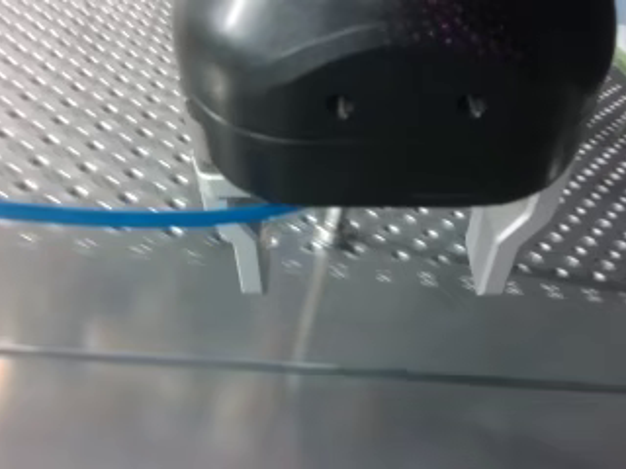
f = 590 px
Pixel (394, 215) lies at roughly 0.291 m from the camera.
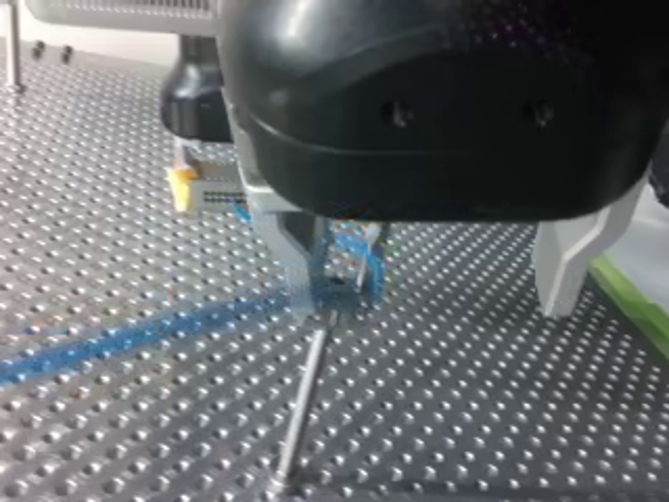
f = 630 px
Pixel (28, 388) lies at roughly 0.340 m from the camera.
